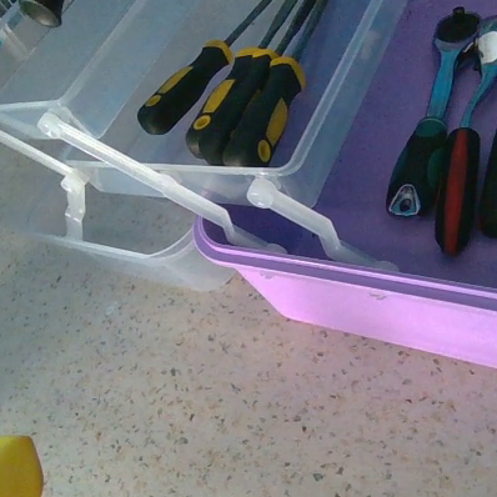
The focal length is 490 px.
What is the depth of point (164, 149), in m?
0.225
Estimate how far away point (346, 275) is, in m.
0.162
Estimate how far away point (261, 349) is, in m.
0.245
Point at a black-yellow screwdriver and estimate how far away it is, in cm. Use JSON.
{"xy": [251, 146], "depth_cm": 18.4}
